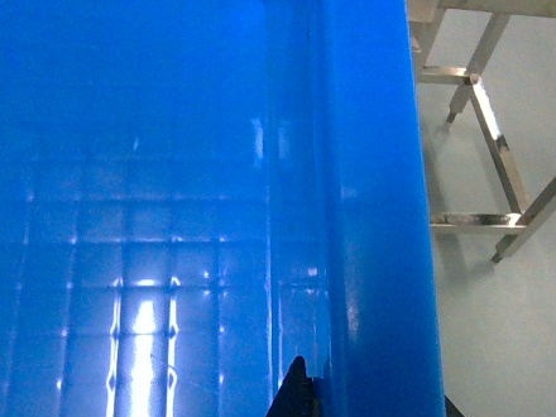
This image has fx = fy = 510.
[request] How far does point [335, 416] lie from the point of view of this shot?
a) 0.149 m b) 0.069 m c) 0.695 m d) 0.322 m
[reply] b) 0.069 m
[request] For this image, is point [536, 324] less than 0.8 m away from the camera?
a) Yes b) No
[reply] b) No
[request] What's the depth to point [249, 61]?
a) 0.569 m b) 0.272 m
[reply] b) 0.272 m
[request] How far back from the lens is point [18, 369]?
a) 0.408 m b) 0.775 m c) 0.215 m d) 0.114 m
[reply] c) 0.215 m
[request] What's the distance to point [149, 247] from the camera position?
a) 0.237 m b) 0.358 m
[reply] a) 0.237 m
